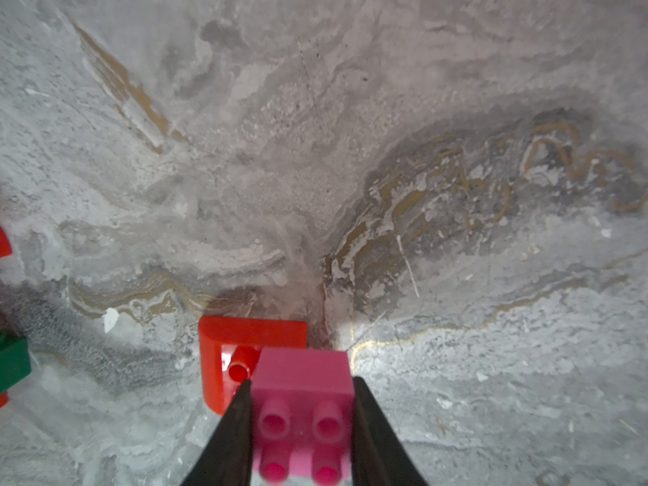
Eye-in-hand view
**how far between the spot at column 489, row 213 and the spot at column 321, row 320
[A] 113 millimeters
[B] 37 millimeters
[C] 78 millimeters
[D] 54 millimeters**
[C] 78 millimeters

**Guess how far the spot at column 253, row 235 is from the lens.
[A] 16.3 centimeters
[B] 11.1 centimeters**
[B] 11.1 centimeters

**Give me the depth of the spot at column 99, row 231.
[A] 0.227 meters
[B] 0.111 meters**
[B] 0.111 meters

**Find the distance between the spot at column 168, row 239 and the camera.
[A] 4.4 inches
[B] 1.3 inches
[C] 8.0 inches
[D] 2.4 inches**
[A] 4.4 inches

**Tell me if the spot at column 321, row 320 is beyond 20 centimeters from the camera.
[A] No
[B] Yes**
[A] No

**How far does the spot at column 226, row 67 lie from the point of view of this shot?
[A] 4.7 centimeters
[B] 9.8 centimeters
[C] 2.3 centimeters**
[B] 9.8 centimeters

